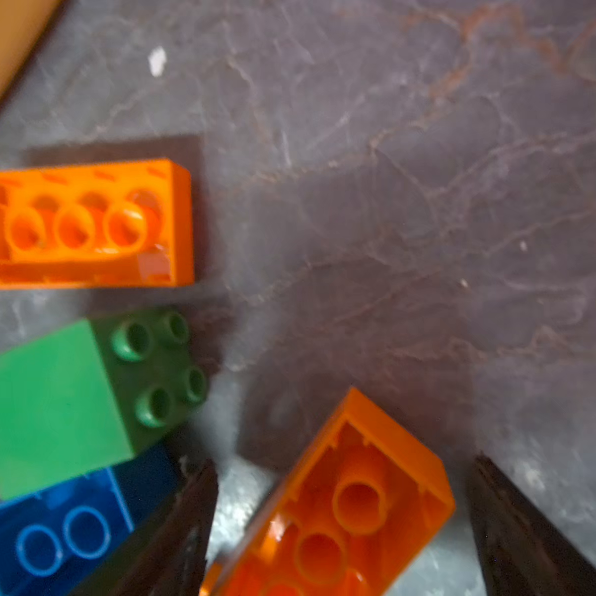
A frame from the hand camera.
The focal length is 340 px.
> Looking from the camera, where would a wedge on the green brick @ (48, 407) stop it from drifting sideways into the upturned orange brick @ (347, 505), left or right?
right
> Imagine a barrier running down the left edge of the frame. Which would be nearer to it sideways, the blue brick @ (64, 532) or the upturned orange brick @ (347, 505)?
the blue brick
> If a conveyor moved the green brick @ (48, 407) sideways until it reached the gripper, would it carry the green brick @ (48, 407) right or left in the camera image?
right
> Would you be wrong to say the blue brick @ (64, 532) is in neither the centre nor the right of the picture?
no
